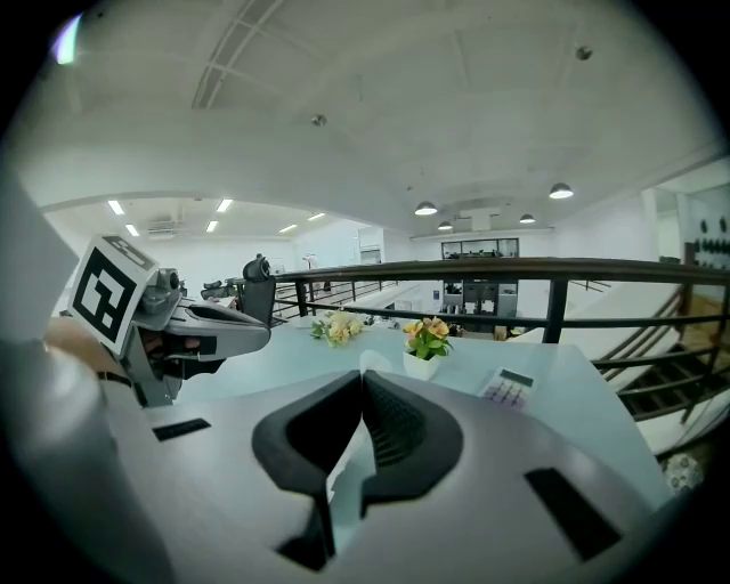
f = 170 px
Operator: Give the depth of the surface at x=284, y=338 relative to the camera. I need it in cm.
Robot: That's 65.2 cm.
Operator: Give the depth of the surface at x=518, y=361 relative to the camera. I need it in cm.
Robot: That's 34.4 cm.
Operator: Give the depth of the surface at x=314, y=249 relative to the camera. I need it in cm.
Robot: That's 607.3 cm.
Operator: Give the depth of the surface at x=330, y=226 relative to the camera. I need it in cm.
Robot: That's 587.0 cm.
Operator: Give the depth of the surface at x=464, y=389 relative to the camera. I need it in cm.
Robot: That's 30.0 cm.
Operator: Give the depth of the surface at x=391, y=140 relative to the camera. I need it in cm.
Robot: That's 260.8 cm.
